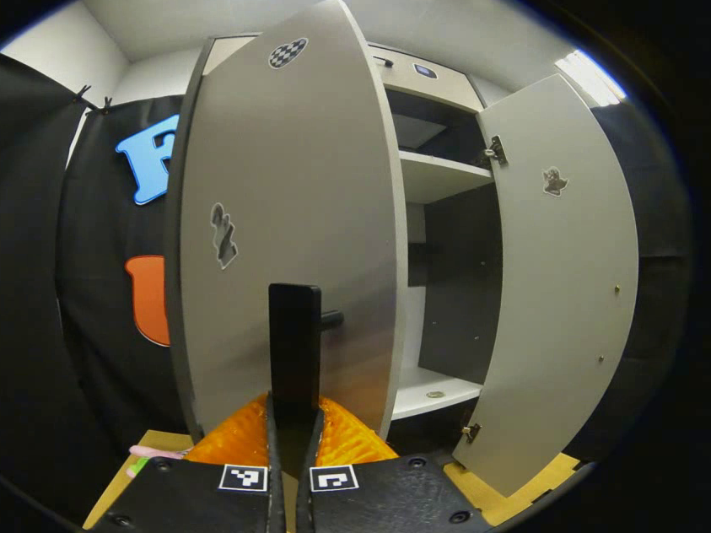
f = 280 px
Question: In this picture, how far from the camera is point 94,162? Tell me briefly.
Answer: The z-distance from the camera to point 94,162 is 19.5 inches.

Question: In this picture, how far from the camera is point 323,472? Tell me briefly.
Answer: The z-distance from the camera to point 323,472 is 2.4 inches.

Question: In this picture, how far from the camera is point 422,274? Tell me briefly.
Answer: The z-distance from the camera to point 422,274 is 25.5 inches.

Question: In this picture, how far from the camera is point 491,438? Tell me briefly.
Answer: The z-distance from the camera to point 491,438 is 13.1 inches.

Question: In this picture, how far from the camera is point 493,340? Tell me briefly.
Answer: The z-distance from the camera to point 493,340 is 16.0 inches.

